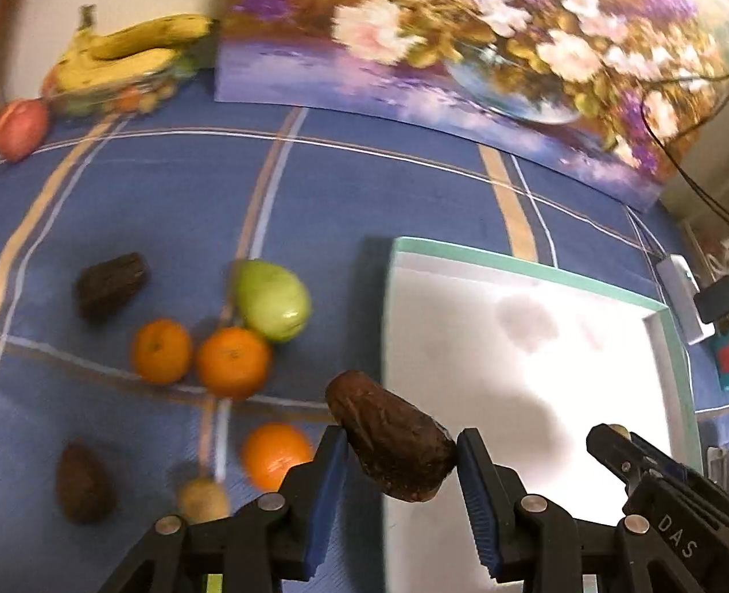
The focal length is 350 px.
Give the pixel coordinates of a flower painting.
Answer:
(479, 36)

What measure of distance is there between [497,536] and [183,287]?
0.212m

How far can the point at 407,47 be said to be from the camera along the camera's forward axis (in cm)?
28.1

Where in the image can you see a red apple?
(19,128)

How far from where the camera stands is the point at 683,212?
45.6 centimetres

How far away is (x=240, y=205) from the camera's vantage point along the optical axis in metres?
0.242

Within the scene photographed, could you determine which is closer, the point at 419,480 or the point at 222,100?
the point at 419,480

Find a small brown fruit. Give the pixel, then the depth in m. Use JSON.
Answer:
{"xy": [203, 499], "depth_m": 0.133}

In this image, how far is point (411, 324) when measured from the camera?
21.8 cm

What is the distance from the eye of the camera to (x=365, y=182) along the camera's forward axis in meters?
0.276

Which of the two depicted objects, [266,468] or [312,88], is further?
[312,88]

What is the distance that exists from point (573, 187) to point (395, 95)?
236mm

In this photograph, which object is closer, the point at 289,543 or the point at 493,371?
the point at 289,543

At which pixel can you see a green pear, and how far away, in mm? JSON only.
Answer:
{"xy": [272, 300], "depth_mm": 179}

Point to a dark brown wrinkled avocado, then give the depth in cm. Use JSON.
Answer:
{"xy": [381, 427], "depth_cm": 11.3}

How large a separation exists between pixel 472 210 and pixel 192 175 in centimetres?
23.3

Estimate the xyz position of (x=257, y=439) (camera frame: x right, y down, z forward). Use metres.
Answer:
(-0.051, 0.064, 0.148)

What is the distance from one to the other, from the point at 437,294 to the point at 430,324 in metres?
0.024

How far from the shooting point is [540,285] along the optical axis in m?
0.248

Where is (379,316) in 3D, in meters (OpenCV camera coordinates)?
(0.009, 0.013, 0.219)

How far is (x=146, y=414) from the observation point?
161mm

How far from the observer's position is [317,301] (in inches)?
8.49
